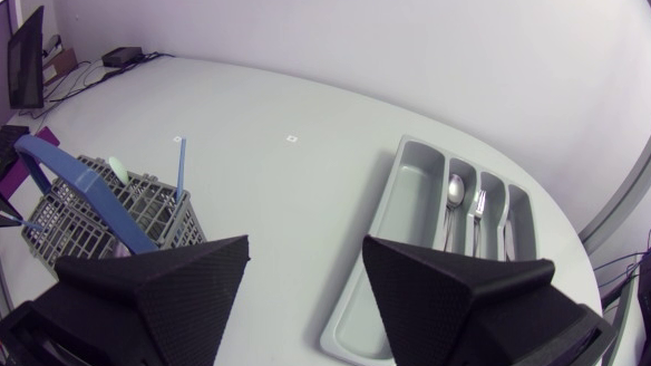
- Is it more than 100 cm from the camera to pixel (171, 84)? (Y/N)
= N.
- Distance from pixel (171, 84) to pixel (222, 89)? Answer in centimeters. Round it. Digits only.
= 19
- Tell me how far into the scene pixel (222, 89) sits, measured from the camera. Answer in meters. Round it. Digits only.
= 0.59
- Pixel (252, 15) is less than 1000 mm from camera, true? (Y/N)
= Y.
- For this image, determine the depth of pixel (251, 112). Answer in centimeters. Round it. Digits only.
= 53
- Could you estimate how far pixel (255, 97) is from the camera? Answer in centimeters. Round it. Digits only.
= 57
